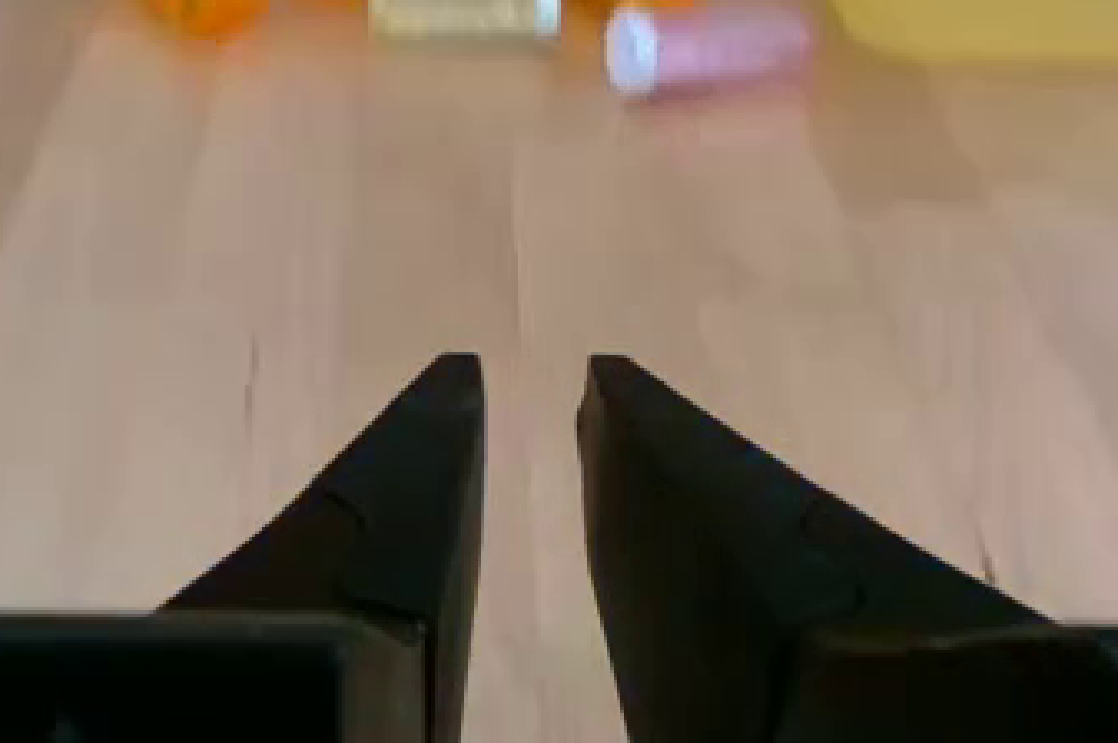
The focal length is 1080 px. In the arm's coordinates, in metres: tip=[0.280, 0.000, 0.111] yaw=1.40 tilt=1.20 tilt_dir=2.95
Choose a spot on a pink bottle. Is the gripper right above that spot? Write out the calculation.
Pink bottle: at (718, 44)
Where the gripper would land: below the image
Error right in the image ≈ 0.082 m
Error up in the image ≈ 0.225 m
Image right, in the arm's axes = (cos(yaw), sin(yaw)) = (cos(1.40), sin(1.40)) = (0.170, 0.985)
Image up, in the arm's axes = (-sin(yaw), cos(yaw)) = (-0.985, 0.170)
Move = error right × image right + error up × image up = 0.082 × (0.170, 0.985) + 0.225 × (-0.985, 0.170) = (-0.208, 0.119) m
Target = tip + move = (0.280, 0.000) + (-0.208, 0.119) = (0.072, 0.119) m
Length of the move = √((-0.208)² + 0.119²) = 0.240 m
Lined up (within 0.02 m)? 0.240 ≥ 0.02, so no
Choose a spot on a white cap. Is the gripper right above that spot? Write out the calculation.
White cap: at (631, 31)
Where the gripper would land: below the image
Error right in the image ≈ 0.054 m
Error up in the image ≈ 0.224 m
Image right, in the arm's axes = (cos(yaw), sin(yaw)) = (cos(1.40), sin(1.40)) = (0.170, 0.985)
Image up, in the arm's axes = (-sin(yaw), cos(yaw)) = (-0.985, 0.170)
Move = error right × image right + error up × image up = 0.054 × (0.170, 0.985) + 0.224 × (-0.985, 0.170) = (-0.211, 0.091) m
Target = tip + move = (0.280, 0.000) + (-0.211, 0.091) = (0.069, 0.091) m
Length of the move = √((-0.211)² + 0.091²) = 0.230 m
Lined up (within 0.02 m)? 0.230 ≥ 0.02, so no
